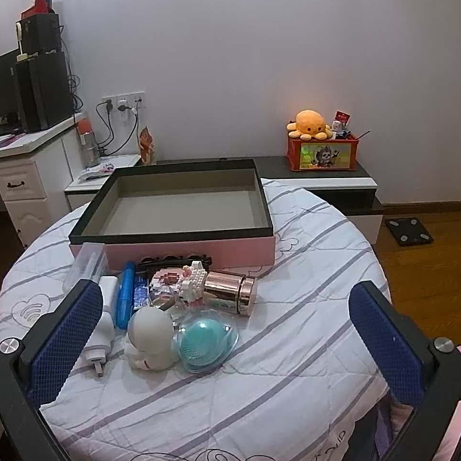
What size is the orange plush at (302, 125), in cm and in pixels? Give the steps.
Physical size ≈ 19.0 cm
Endpoints: (287, 125), (327, 125)
Size in the image = 327 − 287 = 40 px
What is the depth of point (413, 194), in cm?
165.2
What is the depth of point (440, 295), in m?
1.077
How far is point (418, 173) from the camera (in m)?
1.583
